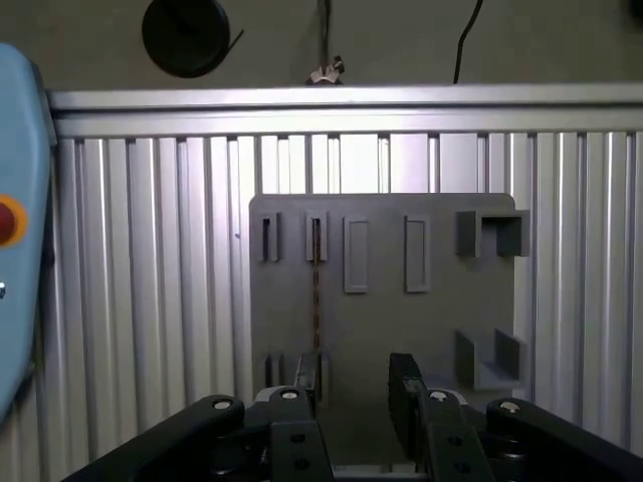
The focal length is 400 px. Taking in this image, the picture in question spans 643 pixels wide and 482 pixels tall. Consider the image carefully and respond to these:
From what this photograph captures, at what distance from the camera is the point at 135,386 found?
0.315m

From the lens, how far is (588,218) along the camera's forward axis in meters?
0.315

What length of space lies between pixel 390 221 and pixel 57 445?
0.321 m

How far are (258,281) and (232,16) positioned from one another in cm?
102.6

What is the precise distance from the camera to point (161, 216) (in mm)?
311

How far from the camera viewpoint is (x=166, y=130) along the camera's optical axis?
307 millimetres

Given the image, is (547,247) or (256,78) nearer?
(547,247)

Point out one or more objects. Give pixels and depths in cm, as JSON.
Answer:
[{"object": "table", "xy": [152, 300], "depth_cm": 31.3}, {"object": "plate", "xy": [373, 331], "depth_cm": 31.0}]

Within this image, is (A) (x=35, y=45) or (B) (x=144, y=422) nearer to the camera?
(B) (x=144, y=422)

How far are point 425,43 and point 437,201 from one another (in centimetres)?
95.6

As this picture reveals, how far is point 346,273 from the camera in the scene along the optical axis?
300 millimetres

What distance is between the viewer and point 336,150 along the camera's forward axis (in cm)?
31.2

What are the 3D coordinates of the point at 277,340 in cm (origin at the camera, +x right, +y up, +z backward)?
(-3.4, -7.4, -30.8)

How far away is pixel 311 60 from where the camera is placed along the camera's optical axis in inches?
42.53

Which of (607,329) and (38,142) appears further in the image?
(607,329)

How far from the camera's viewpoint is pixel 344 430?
314 mm

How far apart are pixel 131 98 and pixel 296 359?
0.786ft

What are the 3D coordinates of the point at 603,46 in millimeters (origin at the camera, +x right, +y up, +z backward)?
(776, 548, -1084)
